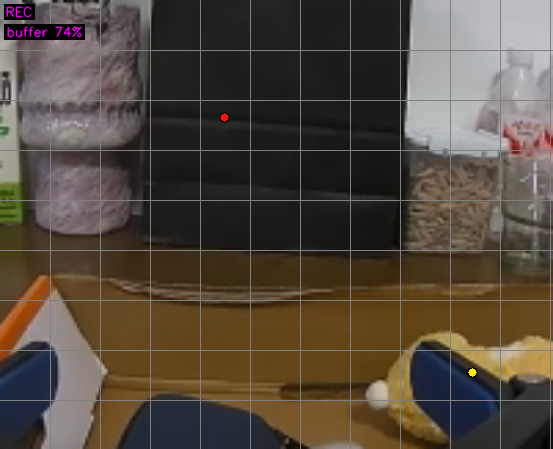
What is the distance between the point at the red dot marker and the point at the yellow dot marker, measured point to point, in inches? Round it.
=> approx. 18 inches
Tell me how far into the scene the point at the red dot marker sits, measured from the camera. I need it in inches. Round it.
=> approx. 21 inches
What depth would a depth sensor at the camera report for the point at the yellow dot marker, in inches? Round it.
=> approx. 5 inches
